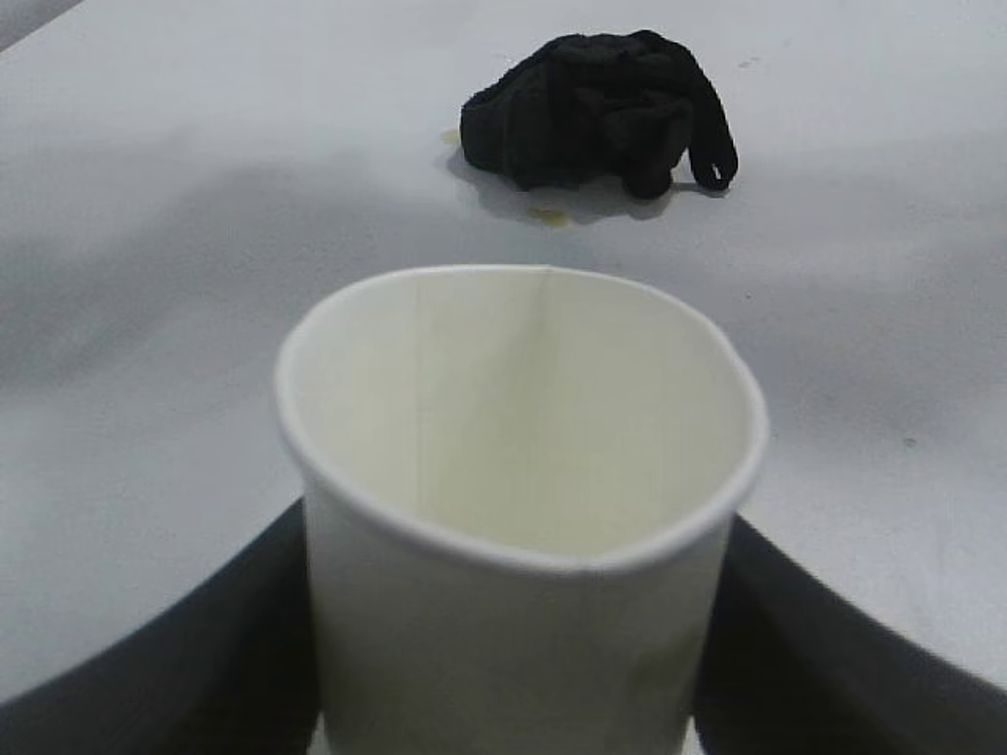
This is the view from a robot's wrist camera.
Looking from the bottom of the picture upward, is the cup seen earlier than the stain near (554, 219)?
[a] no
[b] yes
b

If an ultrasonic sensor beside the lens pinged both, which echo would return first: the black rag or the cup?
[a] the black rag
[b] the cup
b

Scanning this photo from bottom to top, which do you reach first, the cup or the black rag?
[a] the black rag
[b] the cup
b

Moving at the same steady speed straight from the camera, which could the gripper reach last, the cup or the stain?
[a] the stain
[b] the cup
a

